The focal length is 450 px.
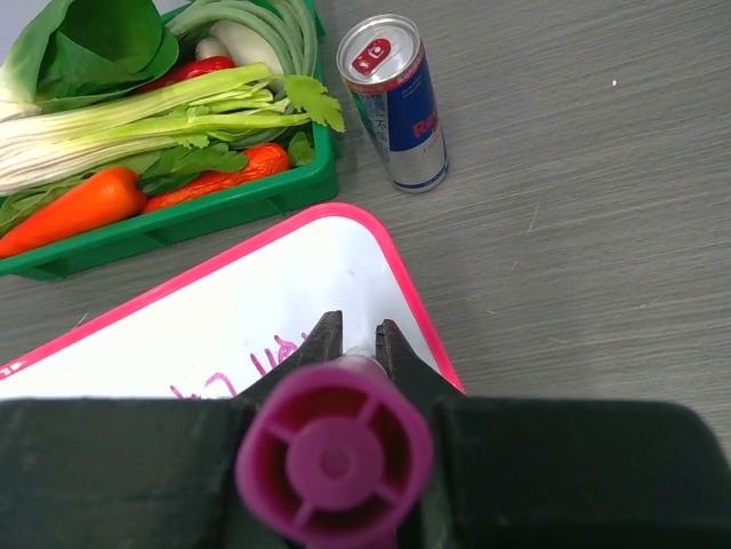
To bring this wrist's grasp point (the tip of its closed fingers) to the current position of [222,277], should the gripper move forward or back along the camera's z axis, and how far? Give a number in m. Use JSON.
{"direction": "forward", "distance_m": 0.040}

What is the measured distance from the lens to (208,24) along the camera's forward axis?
0.38 meters

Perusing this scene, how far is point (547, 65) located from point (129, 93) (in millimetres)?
355

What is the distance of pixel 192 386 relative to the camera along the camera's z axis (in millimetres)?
199

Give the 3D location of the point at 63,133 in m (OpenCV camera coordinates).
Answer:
(-0.261, -0.121, 0.380)

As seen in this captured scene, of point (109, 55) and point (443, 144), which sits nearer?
point (443, 144)

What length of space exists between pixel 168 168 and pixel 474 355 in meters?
0.29

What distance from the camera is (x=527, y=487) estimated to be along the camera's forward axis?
0.099ft

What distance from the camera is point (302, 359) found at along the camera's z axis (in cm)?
10.4

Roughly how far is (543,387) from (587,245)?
0.11 m

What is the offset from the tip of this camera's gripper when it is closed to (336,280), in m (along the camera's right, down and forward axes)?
(-0.010, -0.015, 0.032)

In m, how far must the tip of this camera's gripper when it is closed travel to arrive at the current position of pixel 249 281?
0.06

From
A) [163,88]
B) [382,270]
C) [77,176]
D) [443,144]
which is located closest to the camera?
[382,270]

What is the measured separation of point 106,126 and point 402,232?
0.27 meters

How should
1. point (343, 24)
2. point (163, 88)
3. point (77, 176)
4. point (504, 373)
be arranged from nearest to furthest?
point (504, 373) < point (163, 88) < point (77, 176) < point (343, 24)

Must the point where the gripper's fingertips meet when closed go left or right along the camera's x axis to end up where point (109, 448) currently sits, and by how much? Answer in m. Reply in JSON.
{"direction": "left", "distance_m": 0.016}

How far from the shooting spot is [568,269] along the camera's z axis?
32.1cm

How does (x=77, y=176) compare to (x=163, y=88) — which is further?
(x=77, y=176)

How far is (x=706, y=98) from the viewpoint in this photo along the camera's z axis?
0.33 metres

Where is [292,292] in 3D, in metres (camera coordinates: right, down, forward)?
(-0.031, 0.007, 0.186)

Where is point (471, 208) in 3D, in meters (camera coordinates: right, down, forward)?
(0.083, -0.052, 0.357)

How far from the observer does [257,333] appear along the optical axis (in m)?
0.19

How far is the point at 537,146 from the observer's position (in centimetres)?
35.7

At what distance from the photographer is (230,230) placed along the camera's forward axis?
1.376 feet

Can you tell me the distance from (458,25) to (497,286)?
25.9 cm

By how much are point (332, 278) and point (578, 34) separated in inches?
13.60
